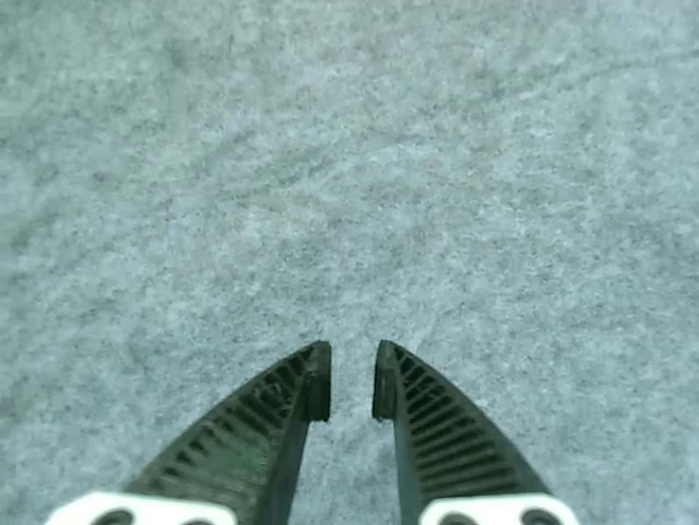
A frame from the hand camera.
[request] how far is the surface at [439, 264] from the surface at [190, 496] in real life
[reply] approximately 11 cm
[request] How much farther away does the surface at [439, 264] sit than the surface at [190, 496]?
[reply] approximately 9 cm
[request] the camera and the surface at [591, 497] less than 6 cm apart?
[reply] no
[request] Quick one: depth of the surface at [270, 354]?
[reply] approximately 16 cm
[request] What depth would a depth sensor at the camera report for the surface at [146, 310]?
[reply] approximately 16 cm
[request] Estimate, in the real 3D scene, the distance from the surface at [40, 299] to the surface at [364, 267].
[reply] approximately 11 cm
[request] Need depth of the surface at [364, 267] from the camera.
[reply] approximately 16 cm
